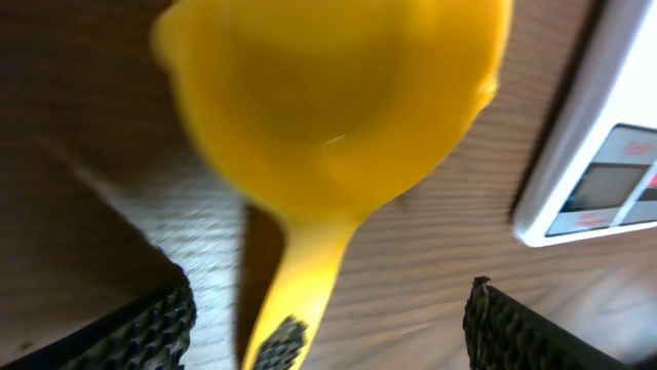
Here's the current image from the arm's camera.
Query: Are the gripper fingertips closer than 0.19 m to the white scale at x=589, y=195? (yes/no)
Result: Yes.
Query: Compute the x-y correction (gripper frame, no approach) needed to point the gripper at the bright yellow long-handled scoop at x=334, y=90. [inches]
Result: It's 0.1 in right and 2.2 in up.
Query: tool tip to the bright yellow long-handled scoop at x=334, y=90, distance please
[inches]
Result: I'd put it at 2.3 in.
